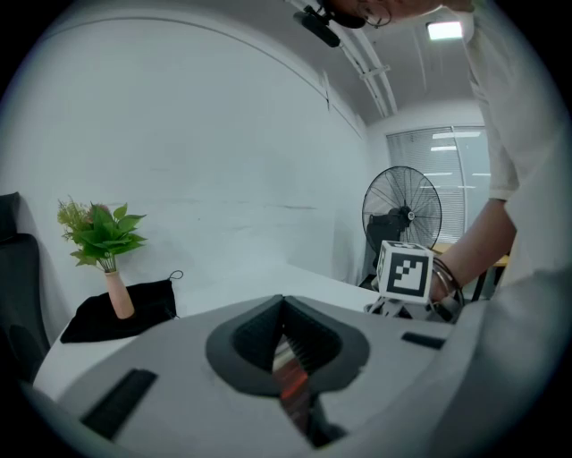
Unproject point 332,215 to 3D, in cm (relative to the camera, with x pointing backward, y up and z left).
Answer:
(-102.1, 10.8, -35.6)

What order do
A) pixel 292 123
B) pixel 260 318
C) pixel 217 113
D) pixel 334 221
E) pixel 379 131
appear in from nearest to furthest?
pixel 260 318
pixel 217 113
pixel 292 123
pixel 334 221
pixel 379 131

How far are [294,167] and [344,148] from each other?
0.82 meters

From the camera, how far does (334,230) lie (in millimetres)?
1063

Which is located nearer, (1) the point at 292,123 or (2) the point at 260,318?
(2) the point at 260,318

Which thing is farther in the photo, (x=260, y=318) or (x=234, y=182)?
(x=234, y=182)

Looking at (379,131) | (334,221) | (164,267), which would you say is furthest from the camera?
(379,131)

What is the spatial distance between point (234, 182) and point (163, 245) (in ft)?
1.16

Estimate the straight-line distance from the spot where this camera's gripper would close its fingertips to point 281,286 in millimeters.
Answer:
397

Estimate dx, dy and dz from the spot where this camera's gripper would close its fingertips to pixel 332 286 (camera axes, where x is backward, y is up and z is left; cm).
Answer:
(-35.5, -16.1, -16.1)

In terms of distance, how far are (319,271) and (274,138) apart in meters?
0.91

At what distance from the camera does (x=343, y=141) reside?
1156mm

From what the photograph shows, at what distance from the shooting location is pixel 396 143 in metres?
1.56

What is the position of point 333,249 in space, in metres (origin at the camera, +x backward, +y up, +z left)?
(-1.075, -0.168, -0.392)

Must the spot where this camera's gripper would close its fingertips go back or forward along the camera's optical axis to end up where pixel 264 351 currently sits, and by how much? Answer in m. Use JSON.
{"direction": "back", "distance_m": 0.036}

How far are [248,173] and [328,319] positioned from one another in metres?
0.60

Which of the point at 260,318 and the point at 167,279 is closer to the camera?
the point at 260,318

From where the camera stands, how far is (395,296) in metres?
0.13

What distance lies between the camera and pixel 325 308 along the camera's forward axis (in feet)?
0.27

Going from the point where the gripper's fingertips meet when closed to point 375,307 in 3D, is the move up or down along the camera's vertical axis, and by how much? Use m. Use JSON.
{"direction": "down", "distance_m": 0.086}

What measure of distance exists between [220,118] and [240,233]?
50.1 cm

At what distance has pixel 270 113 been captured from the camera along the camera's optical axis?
1.946ft

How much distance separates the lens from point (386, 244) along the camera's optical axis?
167 millimetres

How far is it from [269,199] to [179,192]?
0.38 meters

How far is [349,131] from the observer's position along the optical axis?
4.217ft

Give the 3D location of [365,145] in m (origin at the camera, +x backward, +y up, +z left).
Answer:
(-1.687, 1.274, -1.210)

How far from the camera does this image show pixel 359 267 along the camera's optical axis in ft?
5.22
